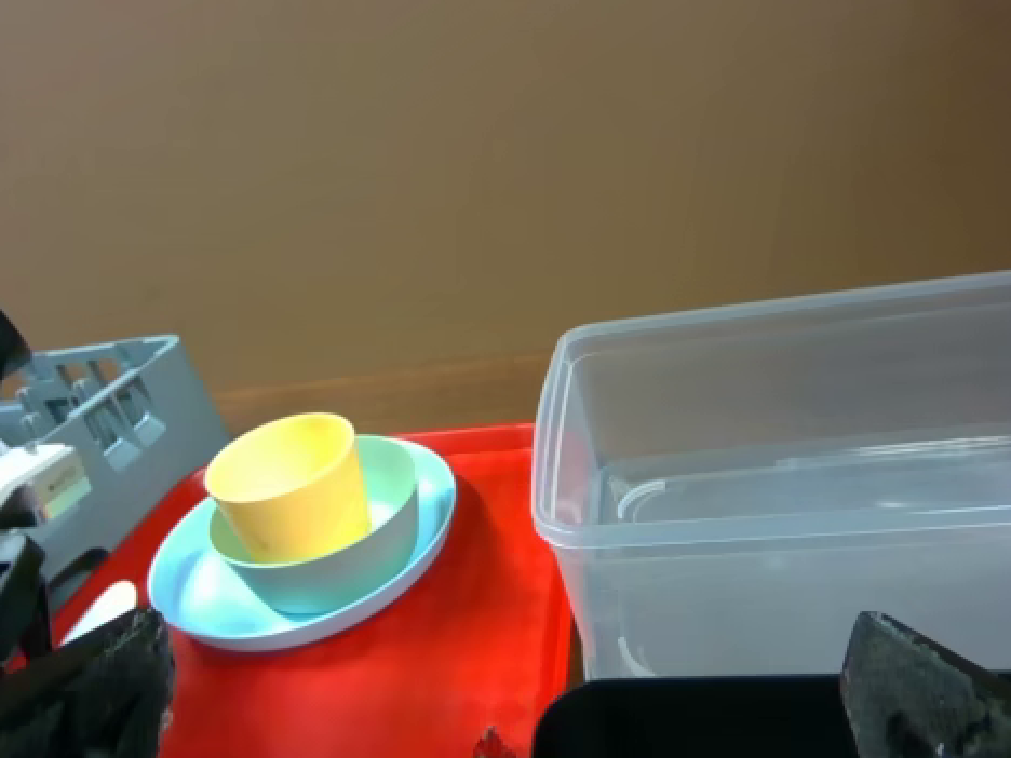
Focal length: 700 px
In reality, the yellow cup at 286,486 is 7 cm wide.
